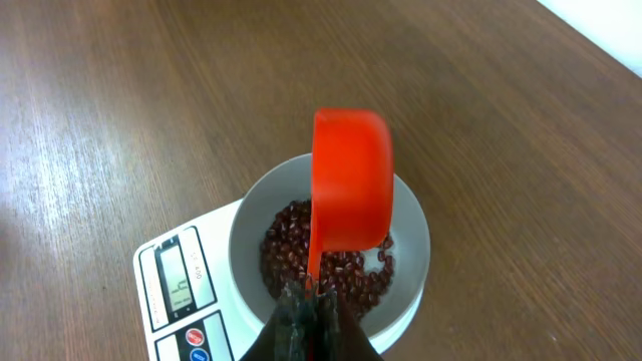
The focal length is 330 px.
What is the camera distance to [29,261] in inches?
11.71

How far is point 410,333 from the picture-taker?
0.247 m

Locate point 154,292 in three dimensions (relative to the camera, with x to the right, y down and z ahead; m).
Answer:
(-0.131, 0.090, 0.259)

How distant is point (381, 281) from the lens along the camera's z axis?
8.74 inches

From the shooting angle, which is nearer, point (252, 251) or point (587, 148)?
point (252, 251)

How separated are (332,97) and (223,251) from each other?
196 mm

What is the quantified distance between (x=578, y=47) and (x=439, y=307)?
0.334 meters

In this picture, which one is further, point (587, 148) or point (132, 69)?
point (132, 69)

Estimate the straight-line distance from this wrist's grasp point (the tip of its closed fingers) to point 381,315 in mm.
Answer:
122

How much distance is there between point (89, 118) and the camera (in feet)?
1.210

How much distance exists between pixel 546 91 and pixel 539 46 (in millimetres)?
67

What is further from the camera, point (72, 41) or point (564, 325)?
point (72, 41)

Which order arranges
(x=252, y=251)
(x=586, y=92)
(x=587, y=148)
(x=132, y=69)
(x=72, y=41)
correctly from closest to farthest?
(x=252, y=251), (x=587, y=148), (x=586, y=92), (x=132, y=69), (x=72, y=41)

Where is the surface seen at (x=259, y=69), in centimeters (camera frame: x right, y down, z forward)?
(-6.9, -12.9, 38.1)

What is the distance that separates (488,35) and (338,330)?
0.422 metres

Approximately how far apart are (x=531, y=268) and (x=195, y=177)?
30.9 centimetres

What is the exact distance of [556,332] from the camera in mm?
240

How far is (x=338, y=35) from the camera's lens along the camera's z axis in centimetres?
39.7

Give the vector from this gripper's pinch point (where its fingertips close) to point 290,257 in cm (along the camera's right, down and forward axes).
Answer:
(-1.9, 1.9, 13.1)

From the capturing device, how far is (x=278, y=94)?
0.362m

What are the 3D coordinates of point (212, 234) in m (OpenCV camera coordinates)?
(-0.088, 0.045, 0.270)

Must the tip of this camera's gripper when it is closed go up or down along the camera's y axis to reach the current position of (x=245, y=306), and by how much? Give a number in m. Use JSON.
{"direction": "down", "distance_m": 0.036}

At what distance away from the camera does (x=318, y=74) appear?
371 mm

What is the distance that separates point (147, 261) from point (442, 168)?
10.77 inches

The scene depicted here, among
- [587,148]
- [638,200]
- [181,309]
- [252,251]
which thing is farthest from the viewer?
[587,148]

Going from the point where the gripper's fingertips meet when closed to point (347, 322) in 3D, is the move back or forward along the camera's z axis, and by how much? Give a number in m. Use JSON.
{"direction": "back", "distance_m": 0.026}

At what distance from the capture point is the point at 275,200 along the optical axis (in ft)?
0.765
